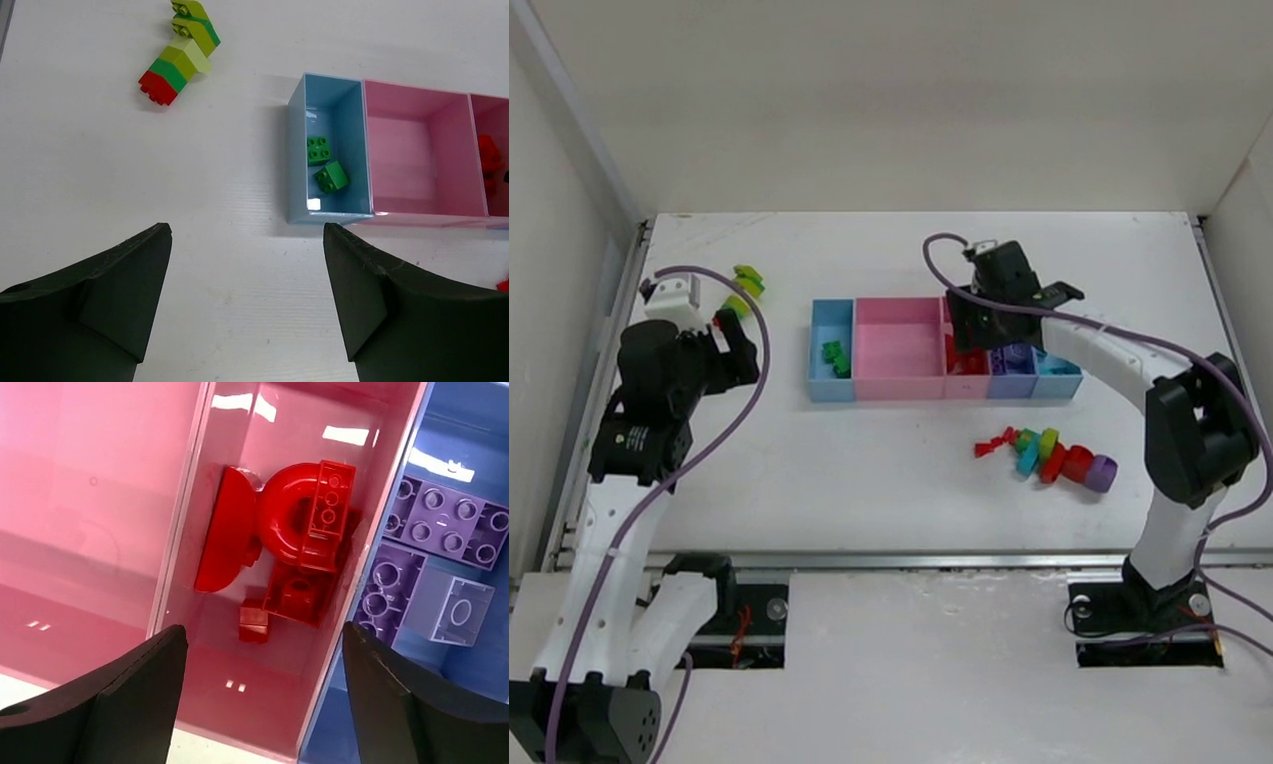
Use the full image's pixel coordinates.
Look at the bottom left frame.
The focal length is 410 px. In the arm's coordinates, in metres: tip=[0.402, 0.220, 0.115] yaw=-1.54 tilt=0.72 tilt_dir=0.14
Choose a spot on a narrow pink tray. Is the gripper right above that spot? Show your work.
Narrow pink tray: pixel (297, 414)
Going straight down, the gripper lands at: (279, 598)
Error right in the picture ~ 0.009 m
Error up in the picture ~ 0.094 m
Picture right, in the arm's axes = (cos(yaw), sin(yaw)) = (cos(-1.54), sin(-1.54)) = (0.031, -1.000)
Picture up, in the arm's axes = (-sin(yaw), cos(yaw)) = (1.000, 0.031)
Move = error right * picture right + error up * picture up = 0.009 * (0.031, -1.000) + 0.094 * (1.000, 0.031) = (0.094, -0.006) m
Goal = tip + move = (0.402, 0.220) + (0.094, -0.006) = (0.496, 0.214) m
Distance to move = sqrt(0.094**2 + (-0.006)**2) = 0.094 m
Lined up (within 0.02 m)? 0.094 >= 0.02, so no
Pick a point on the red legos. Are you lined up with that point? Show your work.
Red legos: pixel (291, 551)
Going straight down, the gripper lands at: (279, 598)
Error right in the picture ~ 0.008 m
Error up in the picture ~ 0.025 m
Picture right, in the arm's axes = (cos(yaw), sin(yaw)) = (cos(-1.54), sin(-1.54)) = (0.031, -1.000)
Picture up, in the arm's axes = (-sin(yaw), cos(yaw)) = (1.000, 0.031)
Move = error right * picture right + error up * picture up = 0.008 * (0.031, -1.000) + 0.025 * (1.000, 0.031) = (0.025, -0.007) m
Goal = tip + move = (0.402, 0.220) + (0.025, -0.007) = (0.427, 0.213) m
Distance to move = sqrt(0.025**2 + (-0.007)**2) = 0.026 m
Lined up (within 0.02 m)? 0.026 >= 0.02, so no
